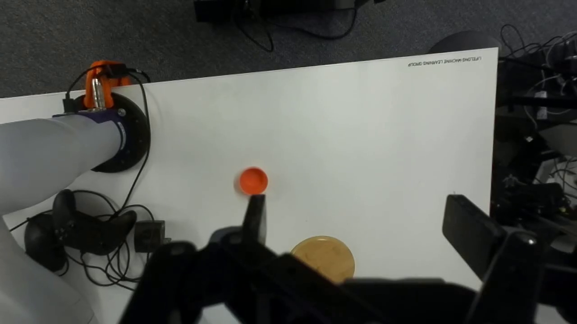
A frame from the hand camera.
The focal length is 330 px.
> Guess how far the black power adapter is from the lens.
684 mm
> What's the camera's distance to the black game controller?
683 mm
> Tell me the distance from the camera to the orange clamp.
636 mm
